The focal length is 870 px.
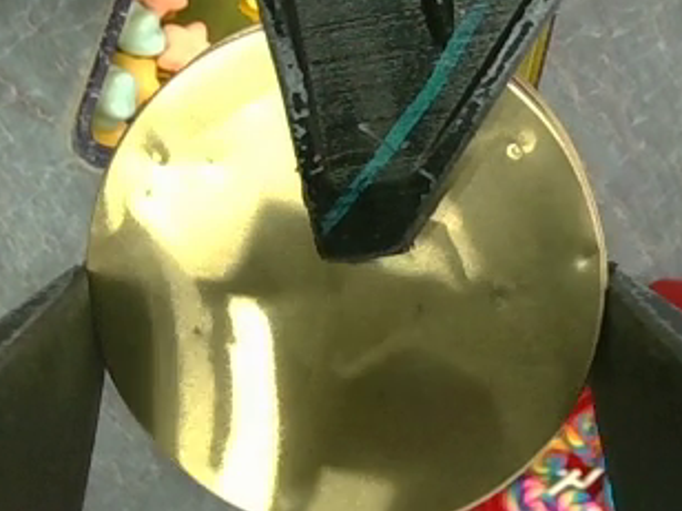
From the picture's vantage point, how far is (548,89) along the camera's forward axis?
0.43m

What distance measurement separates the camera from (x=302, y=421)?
14.0cm

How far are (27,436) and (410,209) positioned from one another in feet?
0.19

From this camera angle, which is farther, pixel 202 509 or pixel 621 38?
pixel 621 38

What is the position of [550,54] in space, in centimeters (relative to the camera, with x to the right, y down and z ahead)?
(10.6, -10.2, 42.8)

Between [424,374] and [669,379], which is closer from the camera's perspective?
[669,379]

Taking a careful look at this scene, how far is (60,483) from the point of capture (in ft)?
0.41

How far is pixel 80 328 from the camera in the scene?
131 mm

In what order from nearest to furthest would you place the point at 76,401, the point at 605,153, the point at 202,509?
the point at 76,401 → the point at 202,509 → the point at 605,153

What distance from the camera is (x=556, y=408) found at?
0.14 meters

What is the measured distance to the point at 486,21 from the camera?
11.4 centimetres

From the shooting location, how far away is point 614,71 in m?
0.45

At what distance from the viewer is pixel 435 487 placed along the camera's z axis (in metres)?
0.14

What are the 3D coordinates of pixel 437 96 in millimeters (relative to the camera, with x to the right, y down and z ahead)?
(13, -22, 118)

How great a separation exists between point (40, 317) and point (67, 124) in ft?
0.76

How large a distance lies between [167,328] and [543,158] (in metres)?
0.06

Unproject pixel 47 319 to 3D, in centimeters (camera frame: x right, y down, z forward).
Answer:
(-4.0, 0.9, 12.1)

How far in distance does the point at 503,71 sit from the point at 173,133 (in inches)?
2.00

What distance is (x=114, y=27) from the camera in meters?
0.30

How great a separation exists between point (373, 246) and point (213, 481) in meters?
0.05

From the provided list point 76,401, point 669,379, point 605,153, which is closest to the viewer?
point 669,379
